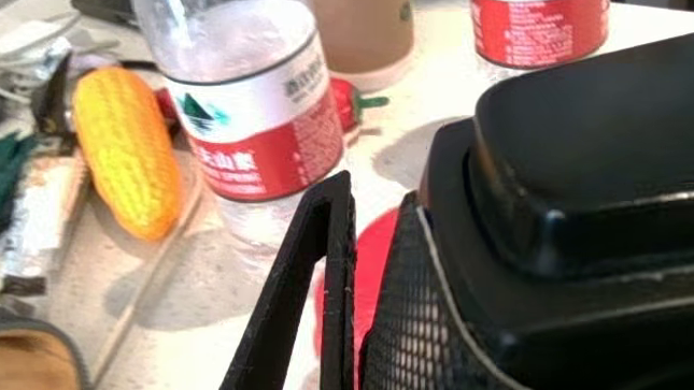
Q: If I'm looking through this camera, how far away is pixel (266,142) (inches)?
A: 10.6 inches
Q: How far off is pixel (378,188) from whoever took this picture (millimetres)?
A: 379 millimetres
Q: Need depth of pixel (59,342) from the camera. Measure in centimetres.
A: 30.0 centimetres
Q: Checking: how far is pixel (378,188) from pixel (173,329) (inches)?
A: 5.1 inches
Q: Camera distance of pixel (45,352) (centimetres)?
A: 30.1 centimetres
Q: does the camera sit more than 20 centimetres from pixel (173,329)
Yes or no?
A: yes
